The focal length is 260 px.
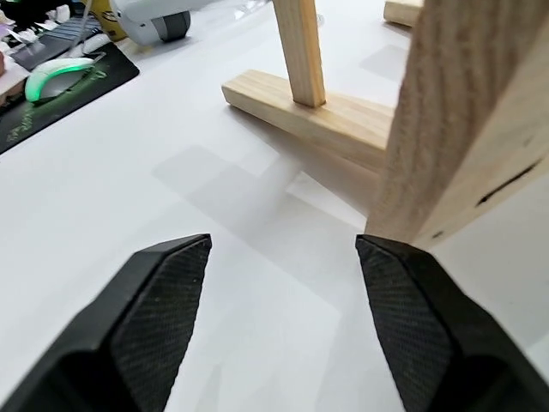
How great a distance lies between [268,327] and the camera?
0.134 metres

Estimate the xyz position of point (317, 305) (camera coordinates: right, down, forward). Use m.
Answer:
(0.020, 0.042, 0.135)

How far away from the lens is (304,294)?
0.458 feet

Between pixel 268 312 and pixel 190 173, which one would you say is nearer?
pixel 268 312

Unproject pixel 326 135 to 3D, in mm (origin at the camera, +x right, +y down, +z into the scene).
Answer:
(31, -61, 176)

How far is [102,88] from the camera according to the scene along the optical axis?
39.7 cm

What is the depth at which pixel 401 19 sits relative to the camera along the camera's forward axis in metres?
0.272

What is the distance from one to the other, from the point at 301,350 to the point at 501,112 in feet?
0.382

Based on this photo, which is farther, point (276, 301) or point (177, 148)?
point (177, 148)

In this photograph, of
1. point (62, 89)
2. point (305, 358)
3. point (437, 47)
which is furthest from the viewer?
point (62, 89)

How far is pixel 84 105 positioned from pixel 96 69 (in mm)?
132

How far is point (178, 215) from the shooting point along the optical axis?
0.198m

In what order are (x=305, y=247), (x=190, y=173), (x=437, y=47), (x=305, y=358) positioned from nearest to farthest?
1. (x=437, y=47)
2. (x=305, y=358)
3. (x=305, y=247)
4. (x=190, y=173)

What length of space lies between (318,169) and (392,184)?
86 mm

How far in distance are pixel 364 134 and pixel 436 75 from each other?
0.085 meters

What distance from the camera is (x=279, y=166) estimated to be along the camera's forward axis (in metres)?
0.203

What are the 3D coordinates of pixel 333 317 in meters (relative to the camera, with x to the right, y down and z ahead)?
(0.027, 0.046, 0.130)

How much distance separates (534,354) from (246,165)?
0.199 metres

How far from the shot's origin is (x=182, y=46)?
41.6cm

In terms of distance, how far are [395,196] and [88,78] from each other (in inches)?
21.78

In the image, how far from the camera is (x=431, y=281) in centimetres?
6.1

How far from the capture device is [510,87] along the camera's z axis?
0.200 ft
